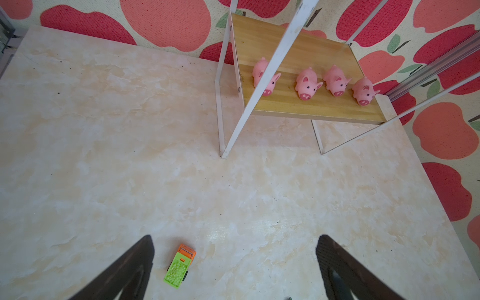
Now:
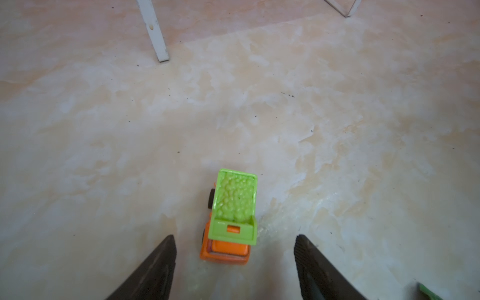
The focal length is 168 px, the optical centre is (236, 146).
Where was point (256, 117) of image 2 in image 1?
[256, 206]
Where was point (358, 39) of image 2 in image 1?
[321, 173]
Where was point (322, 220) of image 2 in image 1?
[266, 264]
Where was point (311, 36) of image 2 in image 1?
[298, 163]
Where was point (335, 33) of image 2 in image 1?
[311, 164]
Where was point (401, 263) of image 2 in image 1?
[288, 289]
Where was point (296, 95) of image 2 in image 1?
[277, 200]
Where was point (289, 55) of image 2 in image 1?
[283, 173]
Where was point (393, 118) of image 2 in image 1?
[314, 228]
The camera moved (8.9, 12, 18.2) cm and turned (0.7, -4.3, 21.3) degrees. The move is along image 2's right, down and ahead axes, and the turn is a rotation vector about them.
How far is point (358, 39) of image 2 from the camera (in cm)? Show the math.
Same point in image 1: (321, 173)
Lens distortion: small, but non-square pixels can throw off triangulation
Depth: about 23.4 cm
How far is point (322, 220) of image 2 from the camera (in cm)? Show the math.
Same point in image 1: (266, 264)
Lens distortion: small, but non-square pixels can throw off triangulation
Depth: about 12.3 cm
